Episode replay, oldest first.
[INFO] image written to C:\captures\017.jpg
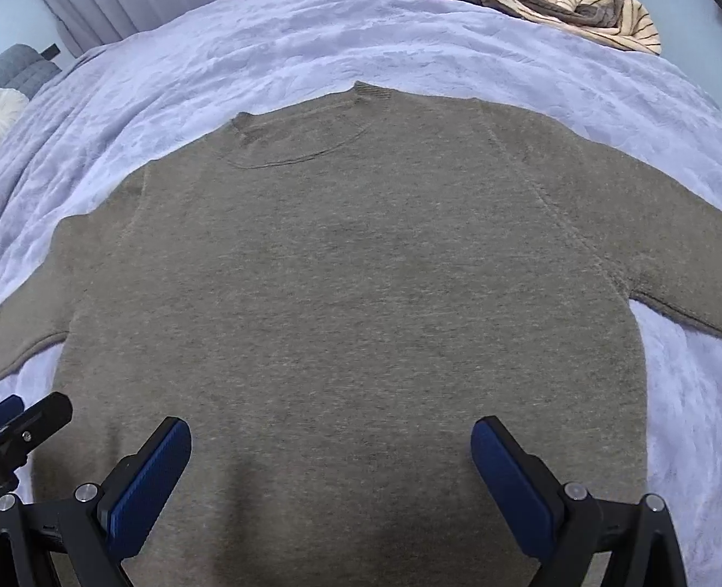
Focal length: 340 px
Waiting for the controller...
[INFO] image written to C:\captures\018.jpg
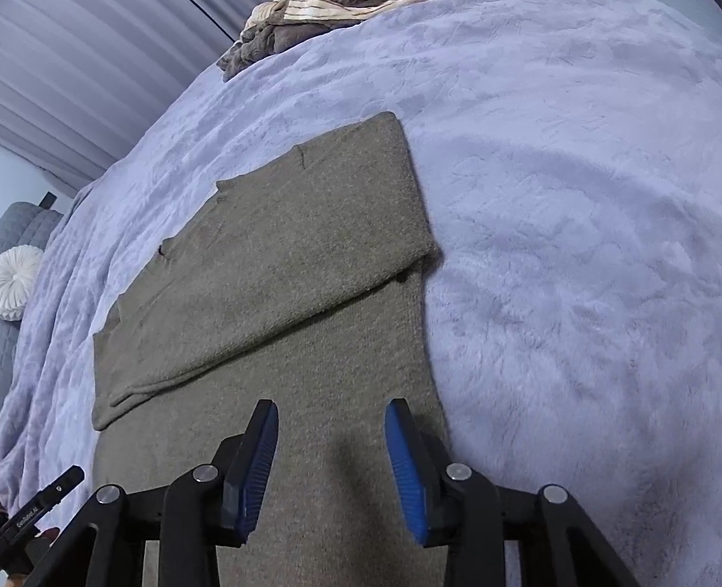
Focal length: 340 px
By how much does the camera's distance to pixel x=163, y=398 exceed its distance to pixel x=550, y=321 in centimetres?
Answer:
11.5 cm
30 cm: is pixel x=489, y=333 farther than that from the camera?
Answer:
Nope
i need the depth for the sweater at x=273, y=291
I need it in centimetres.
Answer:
21.9 cm
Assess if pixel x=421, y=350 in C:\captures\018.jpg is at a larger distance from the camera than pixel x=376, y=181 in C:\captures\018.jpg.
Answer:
Nope
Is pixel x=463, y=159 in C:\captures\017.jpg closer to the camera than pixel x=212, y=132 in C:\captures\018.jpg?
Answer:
Yep
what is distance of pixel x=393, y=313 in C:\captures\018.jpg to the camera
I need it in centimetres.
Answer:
16.6 cm
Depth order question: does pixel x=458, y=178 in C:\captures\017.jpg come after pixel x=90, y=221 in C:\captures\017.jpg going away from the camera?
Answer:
Nope
